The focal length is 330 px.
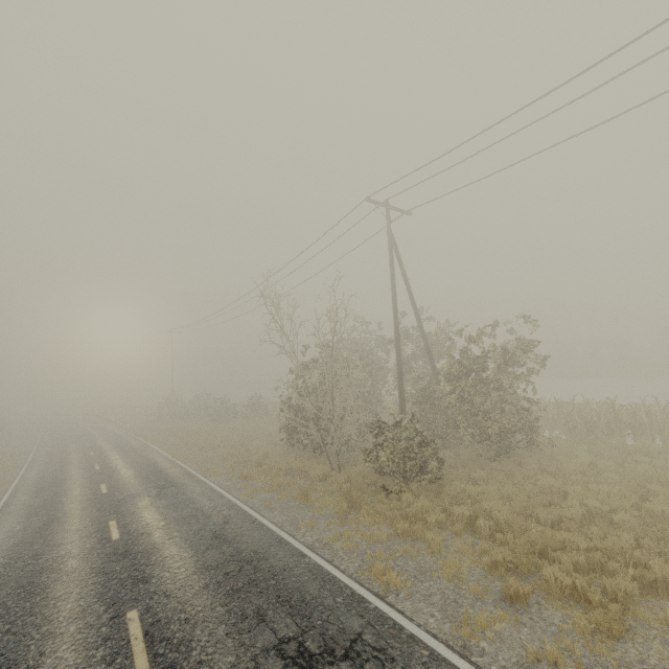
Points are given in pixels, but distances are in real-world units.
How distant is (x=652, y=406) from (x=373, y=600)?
15.3 metres

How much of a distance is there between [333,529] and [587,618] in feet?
19.1

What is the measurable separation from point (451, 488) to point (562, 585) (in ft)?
14.0

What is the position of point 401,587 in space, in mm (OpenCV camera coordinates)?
(1358, 5106, 6738)

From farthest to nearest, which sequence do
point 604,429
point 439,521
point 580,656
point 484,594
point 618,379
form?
point 618,379 > point 604,429 > point 439,521 > point 484,594 > point 580,656

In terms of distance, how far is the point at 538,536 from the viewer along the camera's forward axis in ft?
24.6

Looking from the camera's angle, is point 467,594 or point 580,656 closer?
point 580,656

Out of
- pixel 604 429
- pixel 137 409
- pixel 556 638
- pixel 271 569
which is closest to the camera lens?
pixel 556 638

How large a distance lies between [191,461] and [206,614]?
14781 mm

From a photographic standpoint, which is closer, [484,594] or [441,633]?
[441,633]

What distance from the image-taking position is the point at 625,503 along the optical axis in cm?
841

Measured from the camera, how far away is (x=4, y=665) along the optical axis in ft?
18.2

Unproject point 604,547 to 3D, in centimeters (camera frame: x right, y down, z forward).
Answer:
(556, 438, 689)

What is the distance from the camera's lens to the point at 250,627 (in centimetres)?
577

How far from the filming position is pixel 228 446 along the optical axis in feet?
66.2

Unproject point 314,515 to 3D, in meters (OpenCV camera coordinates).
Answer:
(-0.64, 5.69, 10.50)

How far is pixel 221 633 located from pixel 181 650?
615 millimetres

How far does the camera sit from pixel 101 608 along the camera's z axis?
263 inches

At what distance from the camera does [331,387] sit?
47.6ft

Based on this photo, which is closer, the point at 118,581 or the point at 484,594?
the point at 484,594

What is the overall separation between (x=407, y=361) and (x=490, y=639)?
45.7 feet

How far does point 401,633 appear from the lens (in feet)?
17.7
